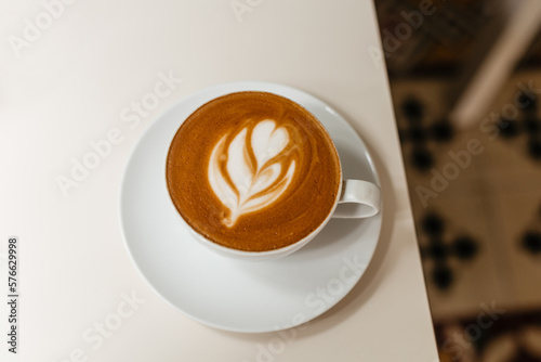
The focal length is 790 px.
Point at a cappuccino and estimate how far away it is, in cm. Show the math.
Pixel: (252, 171)
Edges: (168, 158), (339, 184)
Apparent size = √((339 − 168)² + (184 − 158)²) = 173 px
True size ≈ 9.4 cm
Distance = focal length × true size ÷ apparent size = 790 × 9.4 ÷ 173 = 42.9 cm
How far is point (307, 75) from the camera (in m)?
0.52
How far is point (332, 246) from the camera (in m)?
0.46
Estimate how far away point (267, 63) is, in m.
0.52
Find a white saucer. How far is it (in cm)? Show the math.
Pixel: (235, 278)
Edges: (120, 206), (367, 264)
Apparent size = √((367 − 120)² + (264 − 206)²) = 254 px
True size ≈ 14.6 cm
Distance = focal length × true size ÷ apparent size = 790 × 14.6 ÷ 254 = 45.4 cm
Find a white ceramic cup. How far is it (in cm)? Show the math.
Pixel: (348, 209)
Edges: (214, 250), (379, 192)
Apparent size = √((379 − 214)² + (250 − 192)²) = 175 px
True size ≈ 9.5 cm
Distance = focal length × true size ÷ apparent size = 790 × 9.5 ÷ 175 = 42.9 cm
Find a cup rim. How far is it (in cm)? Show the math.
Pixel: (271, 251)
Edges: (225, 254), (322, 124)
Apparent size = √((322 − 225)² + (254 − 124)²) = 162 px
True size ≈ 8.6 cm
Distance = focal length × true size ÷ apparent size = 790 × 8.6 ÷ 162 = 41.9 cm
